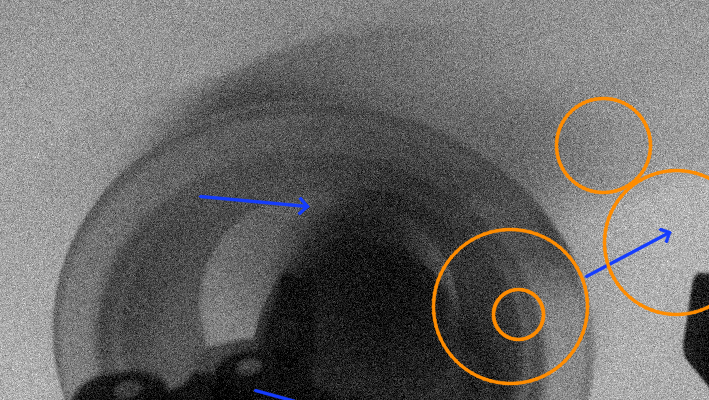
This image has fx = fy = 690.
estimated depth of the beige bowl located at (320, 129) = 19 cm.
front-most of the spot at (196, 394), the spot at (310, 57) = The spot at (196, 394).
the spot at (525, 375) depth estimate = 21 cm.
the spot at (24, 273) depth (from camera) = 24 cm.
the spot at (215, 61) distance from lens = 21 cm.
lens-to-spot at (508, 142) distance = 22 cm.
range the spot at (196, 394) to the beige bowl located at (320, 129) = 9 cm.
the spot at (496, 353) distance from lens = 21 cm.
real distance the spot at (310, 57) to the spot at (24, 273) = 12 cm.
